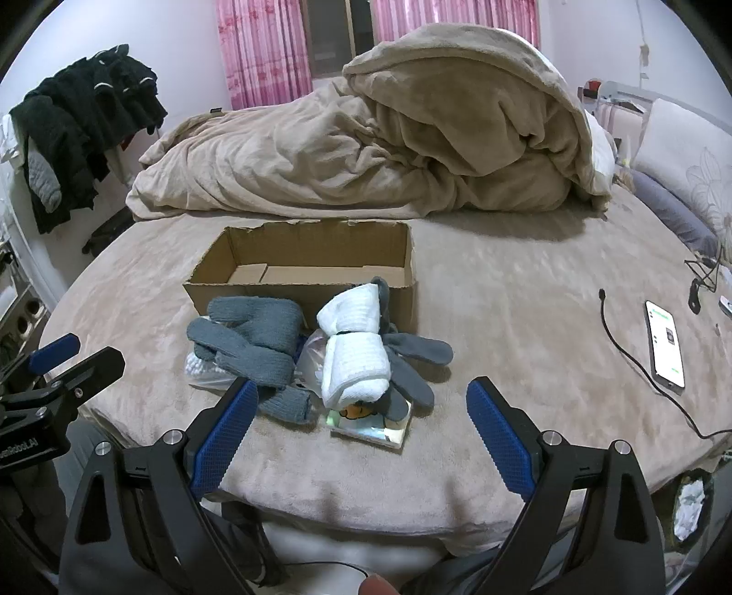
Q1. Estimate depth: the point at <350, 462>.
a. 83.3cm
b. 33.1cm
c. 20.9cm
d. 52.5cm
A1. c

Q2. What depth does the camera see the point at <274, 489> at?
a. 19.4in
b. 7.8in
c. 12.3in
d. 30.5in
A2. b

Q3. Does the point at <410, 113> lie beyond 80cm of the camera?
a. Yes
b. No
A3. b

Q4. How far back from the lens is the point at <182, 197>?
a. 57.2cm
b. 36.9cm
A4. a

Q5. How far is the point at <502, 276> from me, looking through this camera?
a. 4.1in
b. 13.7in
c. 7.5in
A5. b

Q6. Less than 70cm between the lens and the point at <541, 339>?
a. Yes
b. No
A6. a

